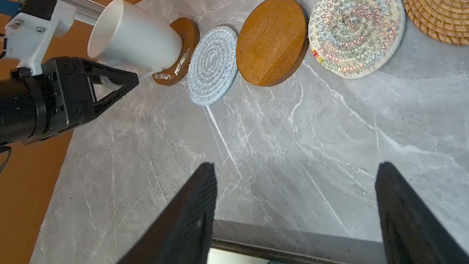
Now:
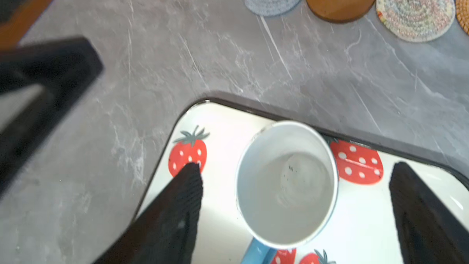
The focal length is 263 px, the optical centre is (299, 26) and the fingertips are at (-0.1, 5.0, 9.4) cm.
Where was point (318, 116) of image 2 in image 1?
[273, 224]
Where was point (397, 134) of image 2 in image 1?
[368, 230]
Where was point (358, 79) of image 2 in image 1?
[308, 155]
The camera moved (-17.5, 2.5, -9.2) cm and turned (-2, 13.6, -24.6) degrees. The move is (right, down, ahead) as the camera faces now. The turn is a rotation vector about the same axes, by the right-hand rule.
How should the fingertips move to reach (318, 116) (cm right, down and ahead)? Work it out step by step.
In image 1: (273, 224)
Lens distortion: small
Without the rotation = (273, 224) rotated by (2, -13.6, 24.6) degrees = (124, 183)
Parallax in x = 124 - 318 = -194 px
Pixels from centre = 124 - 299 = -175 px
Depth = (focal length · move right - pixels from centre · move ahead) / parallax = (263 · (-17.5) - (-175) · (-9.2)) / (-194) = (-4602.5 - 1610) / (-194) = -6212.5 / (-194) = 32.0 cm
Right of the camera ≈ 2.2 cm
Down from the camera ≈ 10.3 cm
Offset = (right, down, depth) - fingertips = (2.2, 10.3, 32.0) - (-0.1, 5.0, 9.4) = (2.3, 5.3, 22.6) cm
Between the fingers? no
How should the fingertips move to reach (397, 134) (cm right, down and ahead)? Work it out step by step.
In image 1: (368, 230)
Lens distortion: small
Without the rotation = (368, 230) rotated by (2, -13.6, 24.6) degrees = (219, 214)
Parallax in x = 219 - 397 = -178 px
Pixels from centre = 219 - 299 = -80 px
Depth = (focal length · move right - pixels from centre · move ahead) / parallax = (263 · (-17.5) - (-80) · (-9.2)) / (-178) = (-4602.5 - 736) / (-178) = -5338.5 / (-178) = 30.0 cm
Right of the camera ≈ 11.2 cm
Down from the camera ≈ 11.6 cm
Offset = (right, down, depth) - fingertips = (11.2, 11.6, 30.0) - (-0.1, 5.0, 9.4) = (11.3, 6.6, 20.6) cm
Between the fingers? no
